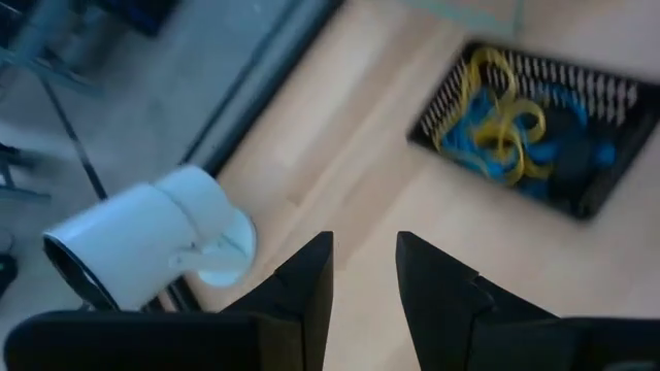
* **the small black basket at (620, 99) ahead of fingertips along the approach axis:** 17 centimetres
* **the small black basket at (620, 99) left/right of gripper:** right
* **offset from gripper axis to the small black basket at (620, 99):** right: 21 centimetres and up: 3 centimetres
